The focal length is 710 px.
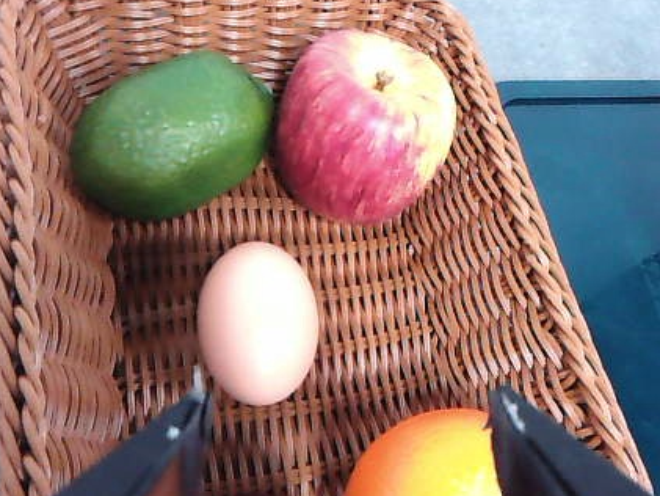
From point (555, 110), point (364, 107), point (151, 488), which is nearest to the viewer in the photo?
point (151, 488)

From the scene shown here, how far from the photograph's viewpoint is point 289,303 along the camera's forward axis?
0.251 meters

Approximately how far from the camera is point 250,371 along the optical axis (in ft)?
0.793

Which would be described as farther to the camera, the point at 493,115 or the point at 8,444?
the point at 493,115

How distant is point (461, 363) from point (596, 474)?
0.200 metres

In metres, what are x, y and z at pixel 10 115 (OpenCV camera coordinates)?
(-0.105, -0.043, 0.238)

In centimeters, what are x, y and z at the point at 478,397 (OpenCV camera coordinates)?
(6.0, 6.0, 28.4)

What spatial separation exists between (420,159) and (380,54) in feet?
0.149

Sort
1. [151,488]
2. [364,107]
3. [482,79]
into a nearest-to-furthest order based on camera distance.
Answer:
[151,488] < [364,107] < [482,79]

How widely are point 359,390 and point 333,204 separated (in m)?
0.075

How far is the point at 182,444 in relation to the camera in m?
0.107

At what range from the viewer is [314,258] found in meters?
0.306

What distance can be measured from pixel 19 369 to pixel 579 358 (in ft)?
0.606

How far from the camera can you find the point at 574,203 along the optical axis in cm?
36.9

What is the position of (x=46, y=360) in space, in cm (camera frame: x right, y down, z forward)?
(-8.3, 3.3, 21.4)

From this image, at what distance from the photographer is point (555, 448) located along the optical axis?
0.101 meters

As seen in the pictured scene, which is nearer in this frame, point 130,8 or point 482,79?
point 130,8

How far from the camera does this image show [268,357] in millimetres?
242

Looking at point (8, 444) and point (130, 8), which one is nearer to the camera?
point (8, 444)

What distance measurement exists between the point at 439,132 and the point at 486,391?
0.341ft

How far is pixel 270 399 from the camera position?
0.247 m

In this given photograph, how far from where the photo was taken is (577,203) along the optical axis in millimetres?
370

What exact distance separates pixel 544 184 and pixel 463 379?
13.1 centimetres
